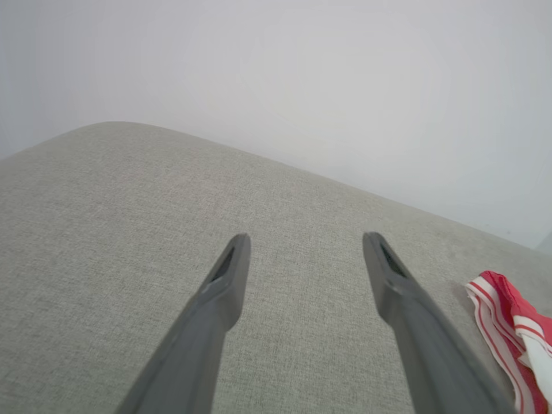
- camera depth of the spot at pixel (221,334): 0.079 m.
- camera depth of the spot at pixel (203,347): 0.070 m.
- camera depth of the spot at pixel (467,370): 0.053 m.
